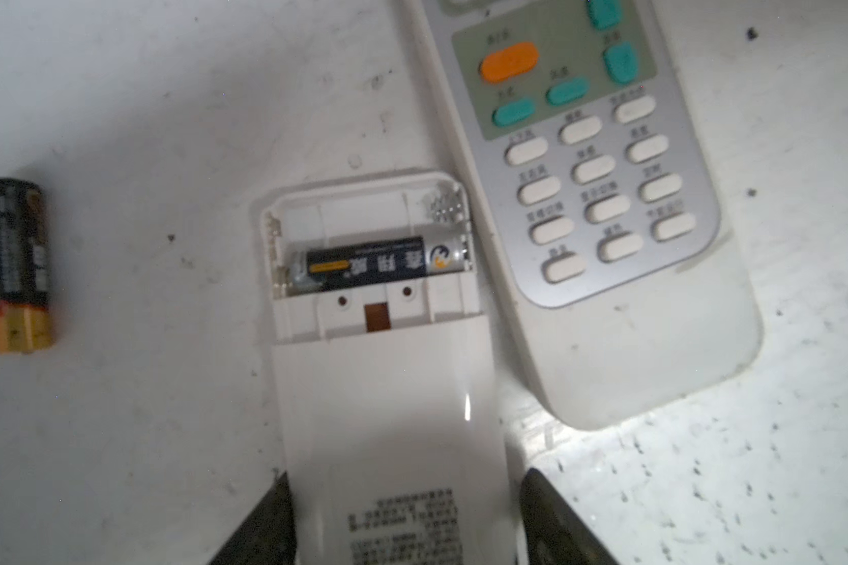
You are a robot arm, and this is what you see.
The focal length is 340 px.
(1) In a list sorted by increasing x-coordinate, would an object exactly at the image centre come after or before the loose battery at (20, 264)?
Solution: after
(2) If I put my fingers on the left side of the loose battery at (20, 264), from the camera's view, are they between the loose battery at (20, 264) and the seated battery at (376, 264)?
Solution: no
